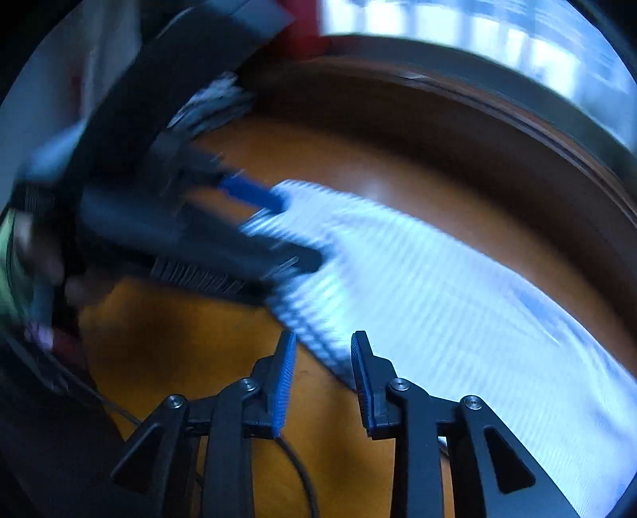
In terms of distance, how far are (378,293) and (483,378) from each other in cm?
9.3

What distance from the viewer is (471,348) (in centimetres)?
13.2

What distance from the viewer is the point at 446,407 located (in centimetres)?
6.7

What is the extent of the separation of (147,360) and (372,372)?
155 mm

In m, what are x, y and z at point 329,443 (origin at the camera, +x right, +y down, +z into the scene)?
(0.005, 0.092, 0.106)

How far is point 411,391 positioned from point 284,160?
29.7 cm

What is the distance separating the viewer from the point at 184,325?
153 mm

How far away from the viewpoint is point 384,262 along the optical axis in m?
0.178

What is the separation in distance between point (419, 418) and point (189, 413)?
73 millimetres

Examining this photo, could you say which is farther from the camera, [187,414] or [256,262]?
[256,262]

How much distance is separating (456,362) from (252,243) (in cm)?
13.6

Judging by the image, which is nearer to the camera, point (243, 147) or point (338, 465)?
point (338, 465)

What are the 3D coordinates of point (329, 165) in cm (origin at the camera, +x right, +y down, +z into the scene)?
(1.1, -12.5, 27.9)

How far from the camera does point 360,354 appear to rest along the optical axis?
0.098 meters

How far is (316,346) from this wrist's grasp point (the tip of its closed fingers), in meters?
0.014

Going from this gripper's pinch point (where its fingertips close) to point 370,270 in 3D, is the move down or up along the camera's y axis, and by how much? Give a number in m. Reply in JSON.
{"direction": "up", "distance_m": 0.035}

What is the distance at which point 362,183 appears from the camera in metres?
0.252

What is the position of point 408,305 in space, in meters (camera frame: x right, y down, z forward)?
(0.059, 0.024, 0.156)

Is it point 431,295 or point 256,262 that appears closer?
point 256,262

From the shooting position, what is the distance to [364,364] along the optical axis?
0.091m

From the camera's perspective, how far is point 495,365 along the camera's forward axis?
0.399 ft

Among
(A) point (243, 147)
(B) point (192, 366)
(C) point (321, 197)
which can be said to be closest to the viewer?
(B) point (192, 366)

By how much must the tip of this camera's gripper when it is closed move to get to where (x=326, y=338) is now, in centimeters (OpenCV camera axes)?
(0.3, 0.4, 1.1)

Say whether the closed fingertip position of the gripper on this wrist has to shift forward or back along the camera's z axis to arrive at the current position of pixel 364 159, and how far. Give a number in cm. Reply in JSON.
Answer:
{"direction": "forward", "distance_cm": 15.6}

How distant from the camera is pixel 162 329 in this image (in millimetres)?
151

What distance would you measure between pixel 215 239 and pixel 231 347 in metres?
0.079

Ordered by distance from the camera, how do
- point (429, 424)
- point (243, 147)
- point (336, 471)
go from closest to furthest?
point (429, 424), point (336, 471), point (243, 147)
